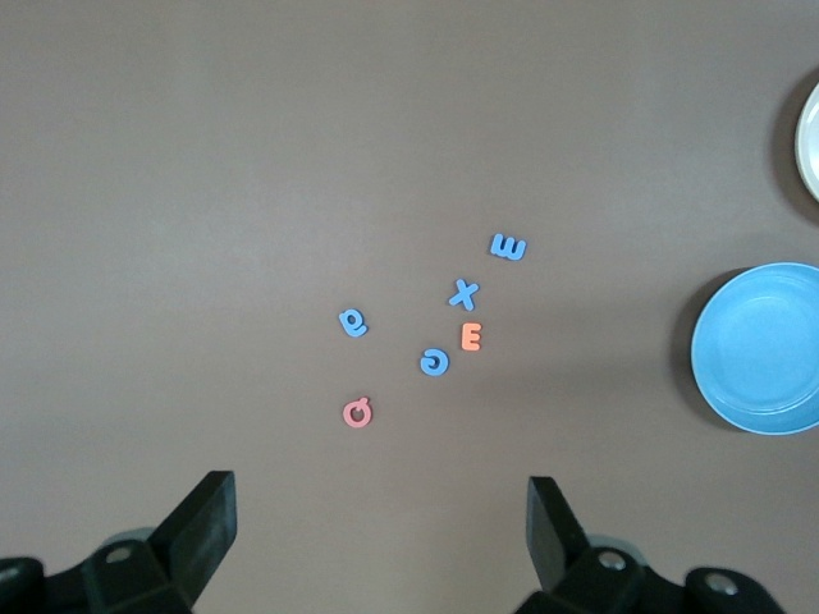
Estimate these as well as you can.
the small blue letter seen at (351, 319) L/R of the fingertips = left
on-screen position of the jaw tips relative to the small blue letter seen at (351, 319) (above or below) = below
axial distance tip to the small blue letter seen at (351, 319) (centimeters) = 42.9
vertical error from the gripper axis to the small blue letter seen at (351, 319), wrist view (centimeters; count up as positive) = +1.7
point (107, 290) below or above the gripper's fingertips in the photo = above
